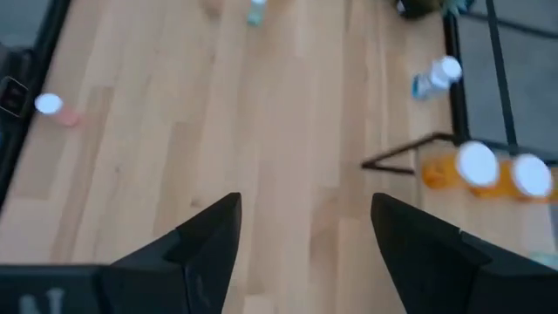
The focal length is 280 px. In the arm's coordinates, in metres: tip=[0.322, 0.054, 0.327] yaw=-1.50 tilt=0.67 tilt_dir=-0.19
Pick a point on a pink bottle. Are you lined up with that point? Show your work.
Pink bottle: pixel (49, 104)
Spot straight below the gripper: (242, 228)
Offset right in the picture ≈ -0.254 m
Offset up in the picture ≈ 0.145 m
Picture right, in the arm's axes = (cos(yaw), sin(yaw)) = (cos(-1.50), sin(-1.50)) = (0.071, -0.997)
Picture up, in the arm's axes = (-sin(yaw), cos(yaw)) = (0.997, 0.071)
Move = offset right * picture right + offset up * picture up = -0.254 * (0.071, -0.997) + 0.145 * (0.997, 0.071) = (0.127, 0.264) m
Target = tip + move = (0.322, 0.054) + (0.127, 0.264) = (0.449, 0.318) m
Length of the move = sqrt(0.127^2 + 0.264^2) = 0.293 m
Lined up (within 0.02 m)? 0.293 >= 0.02, so no
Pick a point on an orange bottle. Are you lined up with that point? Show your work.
Orange bottle: pixel (464, 168)
Spot straight below the gripper: (242, 228)
Offset right in the picture ≈ 0.208 m
Offset up in the picture ≈ 0.054 m
Picture right, in the arm's axes = (cos(yaw), sin(yaw)) = (cos(-1.50), sin(-1.50)) = (0.071, -0.997)
Picture up, in the arm's axes = (-sin(yaw), cos(yaw)) = (0.997, 0.071)
Move = offset right * picture right + offset up * picture up = 0.208 * (0.071, -0.997) + 0.054 * (0.997, 0.071) = (0.069, -0.204) m
Target = tip + move = (0.322, 0.054) + (0.069, -0.204) = (0.391, -0.150) m
Length of the move = sqrt(0.069^2 + (-0.204)^2) = 0.215 m
Lined up (within 0.02 m)? 0.215 >= 0.02, so no
